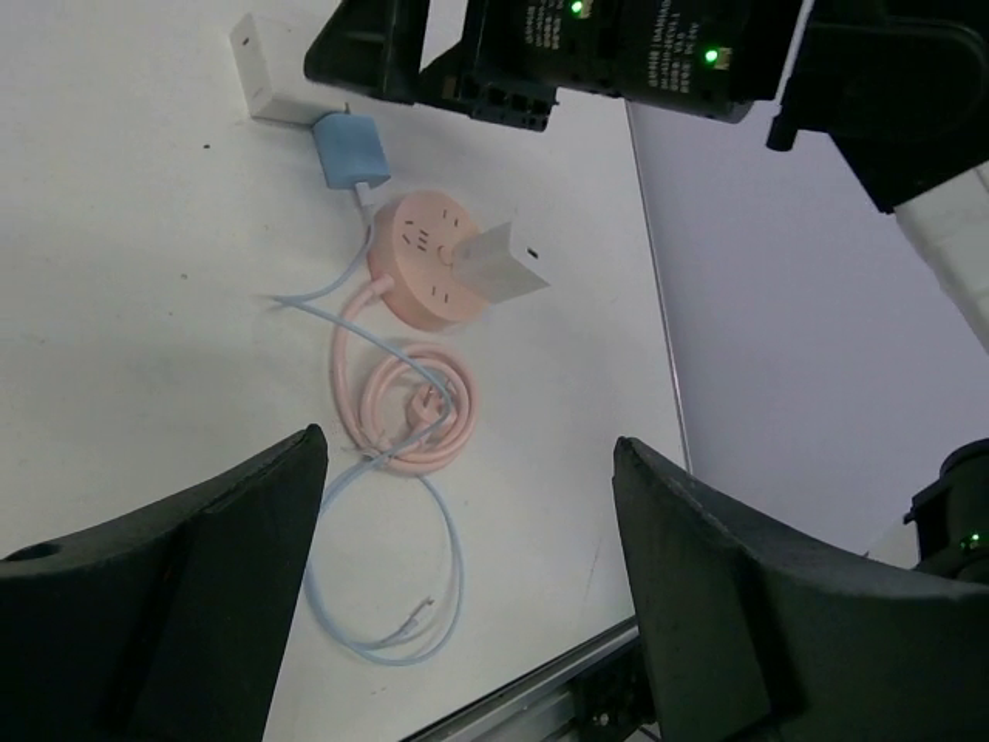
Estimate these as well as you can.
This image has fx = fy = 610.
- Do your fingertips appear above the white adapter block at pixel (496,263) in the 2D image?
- No.
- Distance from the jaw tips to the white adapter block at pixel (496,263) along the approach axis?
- 25.0 centimetres.
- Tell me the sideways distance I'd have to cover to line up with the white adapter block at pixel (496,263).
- Right by 0.6 centimetres.
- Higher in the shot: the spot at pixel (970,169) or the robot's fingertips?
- The spot at pixel (970,169).
